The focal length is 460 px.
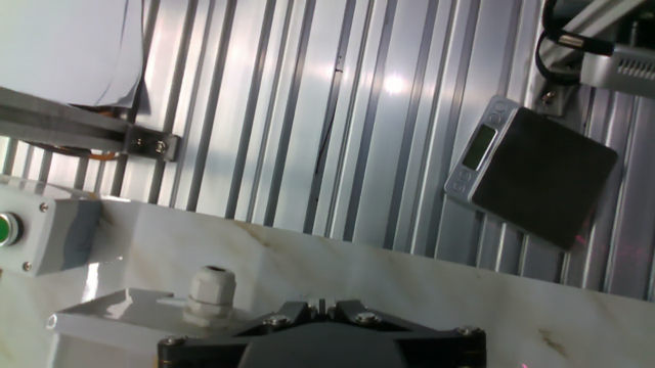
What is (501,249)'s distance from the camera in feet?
1.445

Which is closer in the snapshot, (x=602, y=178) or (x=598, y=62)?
(x=598, y=62)

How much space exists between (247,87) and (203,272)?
0.231 meters

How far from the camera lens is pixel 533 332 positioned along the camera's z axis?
43.2 cm

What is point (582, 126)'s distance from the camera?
0.441 m

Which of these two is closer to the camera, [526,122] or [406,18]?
[526,122]

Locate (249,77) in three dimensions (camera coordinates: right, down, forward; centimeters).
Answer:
(-8.2, -10.4, 46.8)

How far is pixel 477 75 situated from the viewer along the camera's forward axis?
45.0cm

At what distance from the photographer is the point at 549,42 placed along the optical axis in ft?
1.341

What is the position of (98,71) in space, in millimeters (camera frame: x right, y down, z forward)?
(-235, -111, 472)

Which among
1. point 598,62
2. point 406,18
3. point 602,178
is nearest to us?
point 598,62

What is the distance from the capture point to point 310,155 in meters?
0.459

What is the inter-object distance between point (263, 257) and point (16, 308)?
259mm

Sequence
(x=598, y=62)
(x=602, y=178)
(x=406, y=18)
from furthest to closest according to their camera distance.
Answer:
(x=406, y=18)
(x=602, y=178)
(x=598, y=62)

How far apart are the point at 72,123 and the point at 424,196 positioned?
1.015 ft

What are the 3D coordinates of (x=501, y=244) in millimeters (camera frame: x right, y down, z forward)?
(163, 62, 441)

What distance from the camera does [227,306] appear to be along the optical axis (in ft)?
0.965

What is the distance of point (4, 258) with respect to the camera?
1.303ft

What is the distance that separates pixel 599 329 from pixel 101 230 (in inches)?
19.18

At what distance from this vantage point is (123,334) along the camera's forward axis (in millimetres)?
268

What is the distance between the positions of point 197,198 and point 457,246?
0.262 metres

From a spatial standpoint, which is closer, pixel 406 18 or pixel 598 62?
pixel 598 62

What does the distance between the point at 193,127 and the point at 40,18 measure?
19.9 cm
